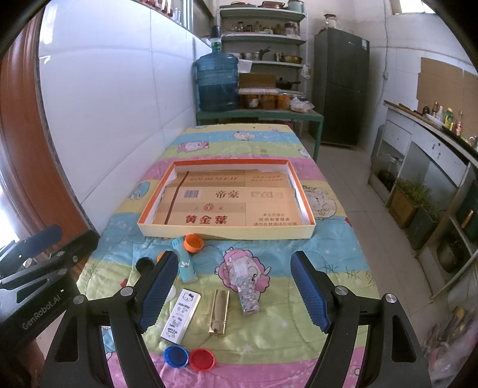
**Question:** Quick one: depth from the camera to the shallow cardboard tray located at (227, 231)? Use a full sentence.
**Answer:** The shallow cardboard tray located at (227, 231) lies at roughly 28.5 centimetres from the camera.

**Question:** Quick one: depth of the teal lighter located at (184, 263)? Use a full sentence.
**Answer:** The teal lighter located at (184, 263) lies at roughly 25.5 centimetres from the camera.

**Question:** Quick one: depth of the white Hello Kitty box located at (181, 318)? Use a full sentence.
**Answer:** The white Hello Kitty box located at (181, 318) lies at roughly 19.1 centimetres from the camera.

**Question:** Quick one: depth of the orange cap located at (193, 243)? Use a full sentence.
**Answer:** The orange cap located at (193, 243) lies at roughly 27.7 centimetres from the camera.

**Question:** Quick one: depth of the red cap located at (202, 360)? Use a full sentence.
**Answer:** The red cap located at (202, 360) lies at roughly 15.4 centimetres from the camera.

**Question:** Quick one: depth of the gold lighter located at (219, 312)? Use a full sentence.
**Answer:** The gold lighter located at (219, 312) lies at roughly 20.7 centimetres from the camera.

